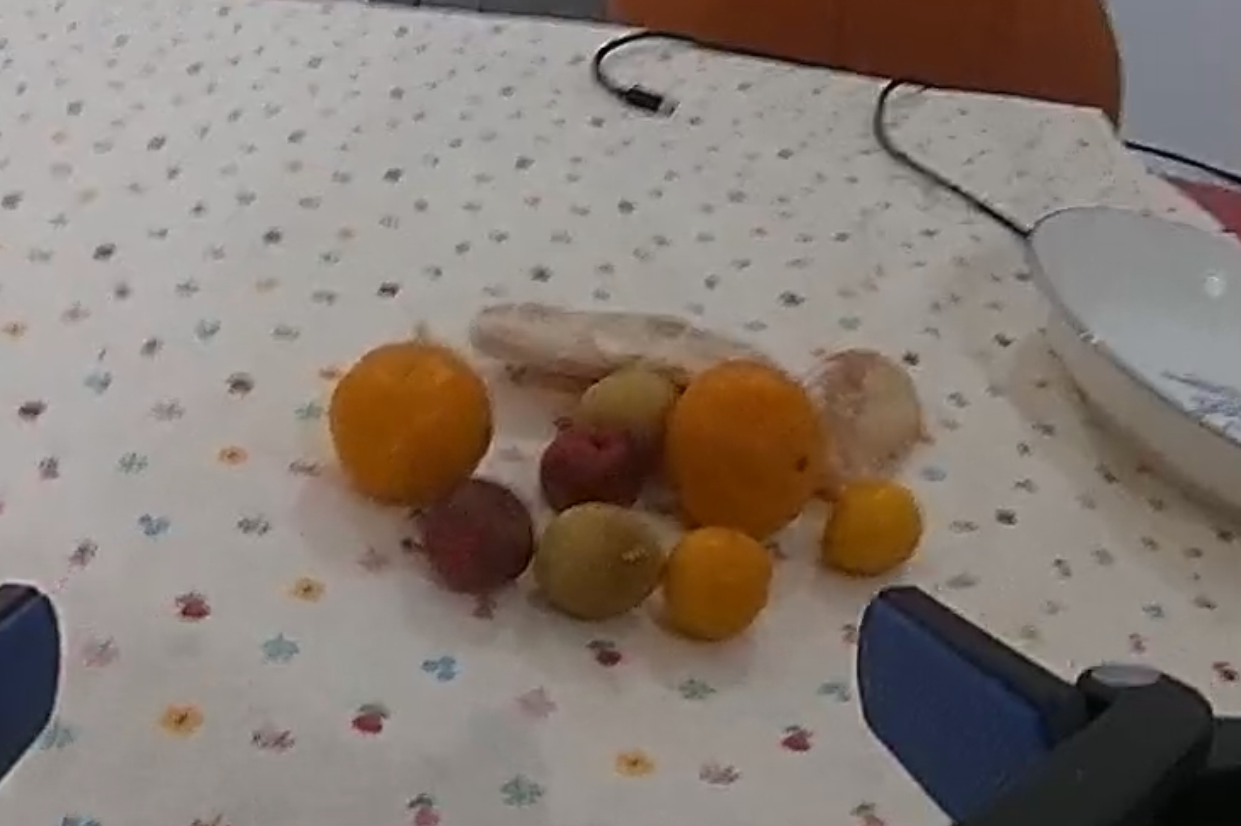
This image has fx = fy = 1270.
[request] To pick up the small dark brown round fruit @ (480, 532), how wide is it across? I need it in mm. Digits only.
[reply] 24
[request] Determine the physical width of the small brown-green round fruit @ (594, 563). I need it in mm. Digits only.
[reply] 27
